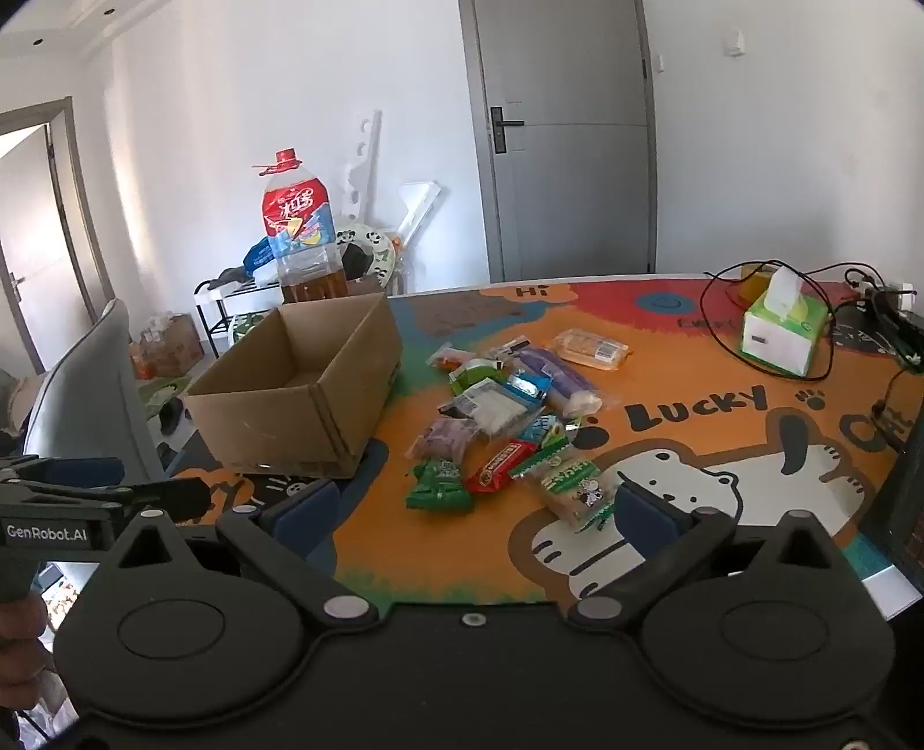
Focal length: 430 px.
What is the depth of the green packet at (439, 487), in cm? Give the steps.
Real size ≈ 4.2 cm
Edges: (439, 512), (441, 459)
Size in the image = √((441 − 439)² + (512 − 459)²) = 53 px
Depth = focal length × real size / size in the image = 430 × 4.2 / 53 = 34.1 cm
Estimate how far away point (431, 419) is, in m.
0.44
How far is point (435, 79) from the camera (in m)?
1.67
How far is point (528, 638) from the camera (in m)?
0.05
